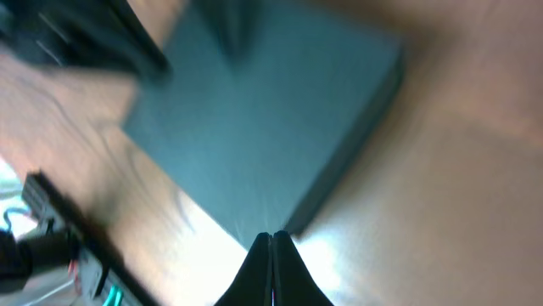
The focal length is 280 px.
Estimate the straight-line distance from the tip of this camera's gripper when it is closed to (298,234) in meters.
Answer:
0.211

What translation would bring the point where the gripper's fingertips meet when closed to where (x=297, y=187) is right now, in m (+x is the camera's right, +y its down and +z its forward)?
(0.022, -0.008, 0.112)

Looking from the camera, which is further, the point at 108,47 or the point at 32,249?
the point at 32,249

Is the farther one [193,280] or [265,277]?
[193,280]

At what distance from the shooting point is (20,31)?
146mm

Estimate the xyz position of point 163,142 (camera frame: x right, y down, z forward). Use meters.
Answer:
(-0.103, -0.009, 0.269)

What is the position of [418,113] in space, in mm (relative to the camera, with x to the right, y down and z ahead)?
(133, -34, 244)

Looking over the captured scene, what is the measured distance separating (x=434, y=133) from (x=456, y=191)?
5.2 centimetres

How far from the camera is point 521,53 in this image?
0.211 m

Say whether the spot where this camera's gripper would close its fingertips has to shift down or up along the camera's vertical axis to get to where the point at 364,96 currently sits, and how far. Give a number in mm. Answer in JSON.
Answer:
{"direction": "up", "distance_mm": 72}

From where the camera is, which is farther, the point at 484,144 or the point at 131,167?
the point at 131,167

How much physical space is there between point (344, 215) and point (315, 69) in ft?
0.489

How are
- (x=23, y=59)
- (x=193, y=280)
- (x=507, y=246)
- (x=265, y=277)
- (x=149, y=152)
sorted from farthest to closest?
(x=193, y=280) → (x=149, y=152) → (x=507, y=246) → (x=23, y=59) → (x=265, y=277)

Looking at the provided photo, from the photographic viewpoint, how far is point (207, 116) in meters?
0.245

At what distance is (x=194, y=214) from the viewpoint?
0.366 meters

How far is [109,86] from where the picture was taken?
1.497 feet

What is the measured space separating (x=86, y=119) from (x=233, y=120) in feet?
1.280

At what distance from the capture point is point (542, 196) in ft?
0.673

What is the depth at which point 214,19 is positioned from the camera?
242 mm

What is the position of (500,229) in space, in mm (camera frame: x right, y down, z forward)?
(184, 62, 216)

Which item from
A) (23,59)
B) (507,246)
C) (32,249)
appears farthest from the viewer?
(32,249)

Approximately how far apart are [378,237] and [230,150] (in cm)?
16.1

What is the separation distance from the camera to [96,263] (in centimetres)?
42.6

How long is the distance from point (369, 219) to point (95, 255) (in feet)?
1.383

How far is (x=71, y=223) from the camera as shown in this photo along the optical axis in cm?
46.9

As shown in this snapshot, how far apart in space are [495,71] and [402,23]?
86mm

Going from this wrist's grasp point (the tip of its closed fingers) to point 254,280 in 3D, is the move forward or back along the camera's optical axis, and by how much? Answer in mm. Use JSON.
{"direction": "back", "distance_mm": 30}
